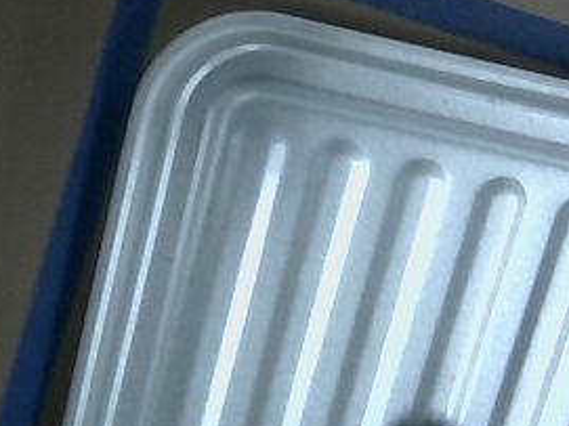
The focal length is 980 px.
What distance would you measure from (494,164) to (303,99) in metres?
0.048

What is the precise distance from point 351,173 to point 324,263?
0.023 meters

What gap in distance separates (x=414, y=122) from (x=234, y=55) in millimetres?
45

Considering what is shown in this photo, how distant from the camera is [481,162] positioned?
232 mm

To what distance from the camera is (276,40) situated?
0.222 m

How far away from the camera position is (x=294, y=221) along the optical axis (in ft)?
0.774

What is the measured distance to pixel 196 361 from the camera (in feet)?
0.802

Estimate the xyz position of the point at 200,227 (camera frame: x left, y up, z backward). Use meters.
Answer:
(0.020, -0.004, -0.236)

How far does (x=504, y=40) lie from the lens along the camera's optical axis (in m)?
0.227

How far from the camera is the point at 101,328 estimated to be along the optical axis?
0.779 feet

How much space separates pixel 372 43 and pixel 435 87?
0.74 inches

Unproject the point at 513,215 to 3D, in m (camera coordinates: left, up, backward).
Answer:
(-0.055, 0.000, -0.236)

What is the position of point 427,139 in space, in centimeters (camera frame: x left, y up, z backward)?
(-3.4, 1.7, -23.1)

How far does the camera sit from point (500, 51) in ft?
0.749

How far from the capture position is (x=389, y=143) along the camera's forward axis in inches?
9.10

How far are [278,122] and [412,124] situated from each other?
32 mm

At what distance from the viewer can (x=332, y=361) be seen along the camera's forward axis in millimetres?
245

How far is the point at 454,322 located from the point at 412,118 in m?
0.052
